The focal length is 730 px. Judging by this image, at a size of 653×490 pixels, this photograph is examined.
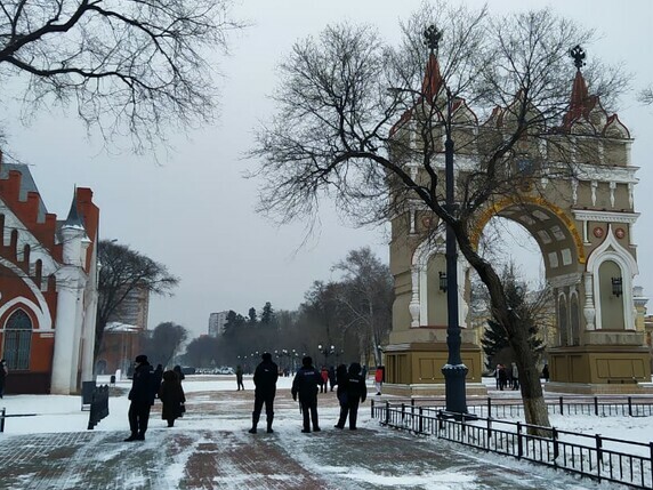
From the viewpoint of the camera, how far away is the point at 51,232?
126 feet

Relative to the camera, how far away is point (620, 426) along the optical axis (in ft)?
61.2

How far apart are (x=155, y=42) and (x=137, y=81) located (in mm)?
832

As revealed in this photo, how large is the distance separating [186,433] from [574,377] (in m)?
25.1

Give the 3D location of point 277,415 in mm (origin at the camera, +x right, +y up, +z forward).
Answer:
(-1466, -5227, 22734)

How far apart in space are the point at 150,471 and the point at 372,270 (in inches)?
2246

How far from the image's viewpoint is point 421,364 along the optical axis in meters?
33.7

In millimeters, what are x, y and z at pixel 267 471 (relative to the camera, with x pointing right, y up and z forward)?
(-877, -3423, 11227)

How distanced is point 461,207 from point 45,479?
10779 mm

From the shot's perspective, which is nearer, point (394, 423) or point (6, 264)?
point (394, 423)

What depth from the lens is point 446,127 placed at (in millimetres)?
16863

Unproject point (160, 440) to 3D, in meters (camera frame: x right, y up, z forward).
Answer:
(-3.43, -4.06, 15.60)

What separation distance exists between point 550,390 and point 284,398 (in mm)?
14464

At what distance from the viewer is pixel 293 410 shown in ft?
82.3

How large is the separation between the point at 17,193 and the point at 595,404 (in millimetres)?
29513

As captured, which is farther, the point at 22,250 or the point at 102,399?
the point at 22,250

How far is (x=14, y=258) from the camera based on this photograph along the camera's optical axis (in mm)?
37334

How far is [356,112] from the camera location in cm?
1720

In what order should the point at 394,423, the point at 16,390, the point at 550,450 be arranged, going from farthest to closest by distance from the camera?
the point at 16,390 > the point at 394,423 > the point at 550,450

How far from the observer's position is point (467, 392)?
3537cm

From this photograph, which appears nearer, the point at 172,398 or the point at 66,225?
the point at 172,398

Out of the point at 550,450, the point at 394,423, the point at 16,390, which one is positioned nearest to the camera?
the point at 550,450

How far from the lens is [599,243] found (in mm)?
36617
